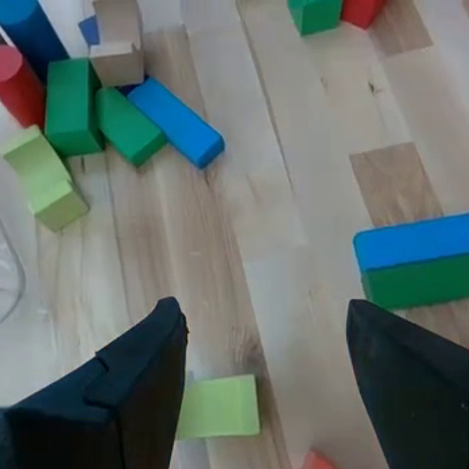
Input: Sliding the pale unpainted wooden block at (116,55) straight sideways out of the frame, which way is the shorter trip, left or right?
Output: Left.
Input: Sliding the light green block at (220,399) straight sideways in the image until it meets the red cylinder at (8,76), which direction would it travel: left or right?
Output: Left.
Input: Split the photo with one vertical cut so the light green block at (220,399) and the pale unpainted wooden block at (116,55) land in different parts: is the light green block at (220,399) in the left or right part?
Output: Right.
Input: If pixels are streamed from the bottom row upward, does the light green block at (220,399) arrive before the pale unpainted wooden block at (116,55)?
Output: Yes.
Input: Suppose the image is rotated 180 degrees. Which of the red cylinder at (8,76) or the light green block at (220,399) would end up nearer the bottom edge?
Output: The red cylinder.
Input: Should someone behind the camera, looking the same way, grab the red cylinder at (8,76) with their left or right hand if they want to reach across their body?
Output: Right.
